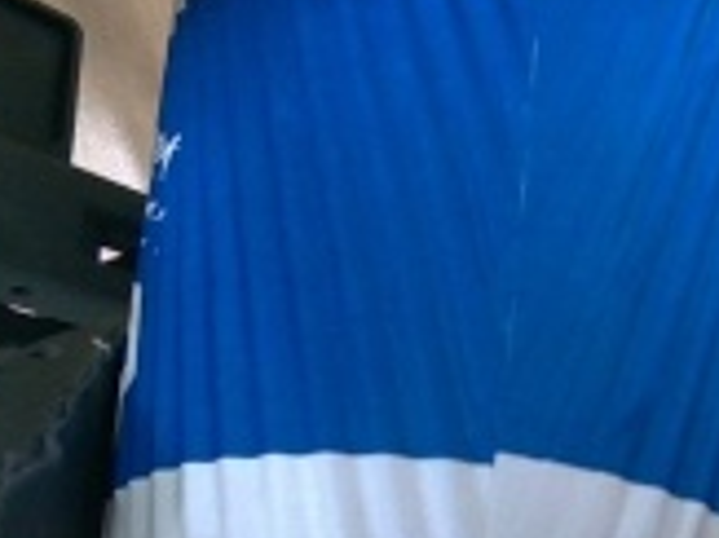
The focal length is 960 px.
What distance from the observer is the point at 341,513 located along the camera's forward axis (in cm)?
6.4

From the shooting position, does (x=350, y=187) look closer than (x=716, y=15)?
Yes

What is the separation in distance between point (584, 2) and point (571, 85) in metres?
0.02

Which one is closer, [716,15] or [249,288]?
[249,288]

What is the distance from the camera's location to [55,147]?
0.524ft

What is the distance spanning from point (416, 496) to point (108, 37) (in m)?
0.16

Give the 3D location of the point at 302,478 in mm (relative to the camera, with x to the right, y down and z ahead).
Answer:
(-4, 15, 65)

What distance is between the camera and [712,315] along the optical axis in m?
0.07

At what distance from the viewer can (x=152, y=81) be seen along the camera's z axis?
20.0cm

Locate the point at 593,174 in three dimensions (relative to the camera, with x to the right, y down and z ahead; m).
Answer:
(0.017, -0.007, 0.071)

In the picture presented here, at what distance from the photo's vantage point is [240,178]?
7.4cm

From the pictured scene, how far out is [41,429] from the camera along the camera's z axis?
0.245 feet

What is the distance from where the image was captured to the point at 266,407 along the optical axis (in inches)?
2.68

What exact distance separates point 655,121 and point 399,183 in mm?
21

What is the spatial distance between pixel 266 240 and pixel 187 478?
1.9 cm

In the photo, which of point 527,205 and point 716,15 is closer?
point 527,205

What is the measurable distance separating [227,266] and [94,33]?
0.15 m

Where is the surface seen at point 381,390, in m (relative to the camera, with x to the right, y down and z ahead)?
(0.002, 0.008, 0.066)

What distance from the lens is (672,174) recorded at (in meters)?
0.07

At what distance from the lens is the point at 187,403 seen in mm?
72
